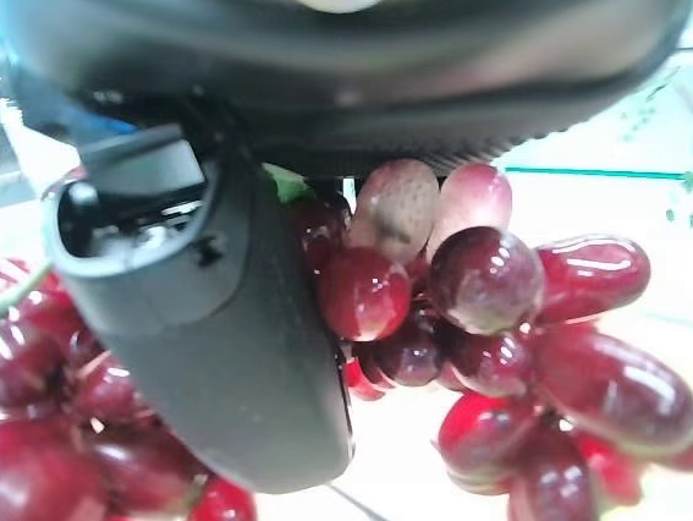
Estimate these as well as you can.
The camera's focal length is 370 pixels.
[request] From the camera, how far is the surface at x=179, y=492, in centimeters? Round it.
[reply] 8 cm
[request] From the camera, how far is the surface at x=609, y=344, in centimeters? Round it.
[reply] 9 cm
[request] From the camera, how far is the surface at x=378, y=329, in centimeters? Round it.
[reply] 8 cm
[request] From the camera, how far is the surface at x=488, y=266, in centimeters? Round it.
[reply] 7 cm
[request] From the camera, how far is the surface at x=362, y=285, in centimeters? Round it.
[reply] 7 cm
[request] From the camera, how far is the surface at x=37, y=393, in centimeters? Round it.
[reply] 8 cm
